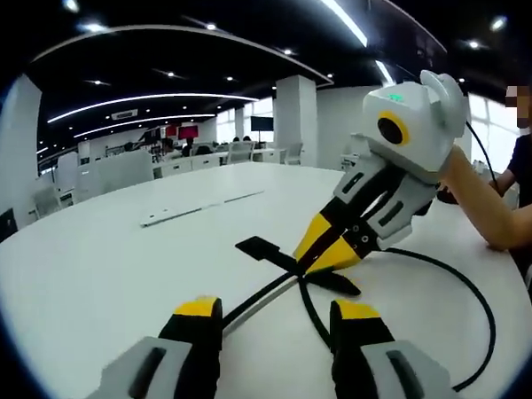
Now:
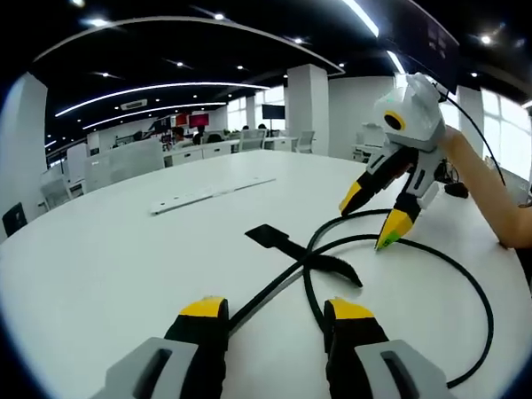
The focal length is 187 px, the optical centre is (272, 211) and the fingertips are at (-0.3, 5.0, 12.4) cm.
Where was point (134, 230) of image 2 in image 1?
[123, 241]
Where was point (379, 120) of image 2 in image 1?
[368, 128]
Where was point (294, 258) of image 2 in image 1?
[285, 269]
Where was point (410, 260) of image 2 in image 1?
[405, 267]
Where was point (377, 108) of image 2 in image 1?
[367, 114]
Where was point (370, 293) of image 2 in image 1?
[369, 299]
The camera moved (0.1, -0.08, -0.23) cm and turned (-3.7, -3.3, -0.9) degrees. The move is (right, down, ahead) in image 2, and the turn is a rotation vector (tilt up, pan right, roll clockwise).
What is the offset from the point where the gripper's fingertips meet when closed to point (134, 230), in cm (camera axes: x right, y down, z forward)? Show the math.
In image 1: (123, 241)
Lens distortion: too large to triangulate
Estimated depth ≈ 24.0 cm
Right of the camera ≈ -22.2 cm
Down from the camera ≈ 3.0 cm
From the fingertips = (right, down, depth) - fingertips = (-22.2, 3.0, 24.0) - (-0.3, 5.0, 12.4) = (-21.9, -2.0, 11.6) cm
Between the fingers? no
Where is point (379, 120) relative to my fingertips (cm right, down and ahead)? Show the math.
In image 1: (368, 128)
Lens distortion: too large to triangulate
Estimated depth ≈ 18.0 cm
Right of the camera ≈ 13.0 cm
Down from the camera ≈ -11.0 cm
From the fingertips = (right, down, depth) - fingertips = (13.0, -11.0, 18.0) - (-0.3, 5.0, 12.4) = (13.3, -16.0, 5.6) cm
Between the fingers? no
